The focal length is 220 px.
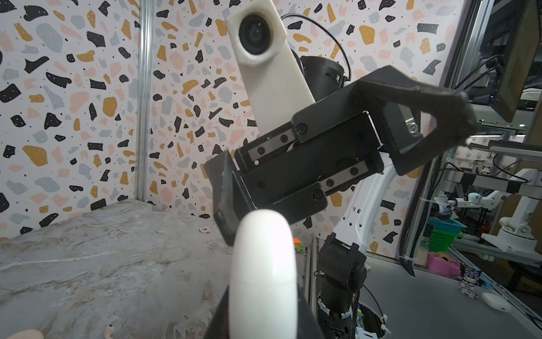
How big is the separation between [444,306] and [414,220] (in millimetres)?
218

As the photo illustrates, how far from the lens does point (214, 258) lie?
0.57 m

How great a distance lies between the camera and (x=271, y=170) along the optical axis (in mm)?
167

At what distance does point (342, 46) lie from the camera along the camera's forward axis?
719 mm

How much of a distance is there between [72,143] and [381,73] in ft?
2.71

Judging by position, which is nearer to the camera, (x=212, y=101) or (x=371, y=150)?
(x=371, y=150)

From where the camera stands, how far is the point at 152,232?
641 millimetres

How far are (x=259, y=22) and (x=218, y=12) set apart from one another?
791 millimetres

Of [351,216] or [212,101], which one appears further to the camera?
[212,101]

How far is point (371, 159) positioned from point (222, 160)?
0.366 ft

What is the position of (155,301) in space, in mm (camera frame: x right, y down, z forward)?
(-226, 241, 410)

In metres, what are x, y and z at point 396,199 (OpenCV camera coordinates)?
(0.404, 0.091, 0.724)

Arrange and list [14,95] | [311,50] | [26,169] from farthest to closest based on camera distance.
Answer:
1. [311,50]
2. [26,169]
3. [14,95]

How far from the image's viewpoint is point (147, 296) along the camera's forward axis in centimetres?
41.8

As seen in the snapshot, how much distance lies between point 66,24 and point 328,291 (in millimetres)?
897

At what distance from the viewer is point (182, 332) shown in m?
0.36

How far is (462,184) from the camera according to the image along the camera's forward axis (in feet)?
2.17

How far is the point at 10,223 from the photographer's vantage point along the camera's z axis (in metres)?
0.51

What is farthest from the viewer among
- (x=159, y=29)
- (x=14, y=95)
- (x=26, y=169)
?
(x=159, y=29)

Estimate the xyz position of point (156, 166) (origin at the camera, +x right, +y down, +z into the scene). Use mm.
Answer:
(-485, -12, 893)

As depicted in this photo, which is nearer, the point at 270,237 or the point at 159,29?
the point at 270,237

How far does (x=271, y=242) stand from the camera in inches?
2.58

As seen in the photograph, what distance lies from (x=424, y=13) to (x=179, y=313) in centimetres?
94.0
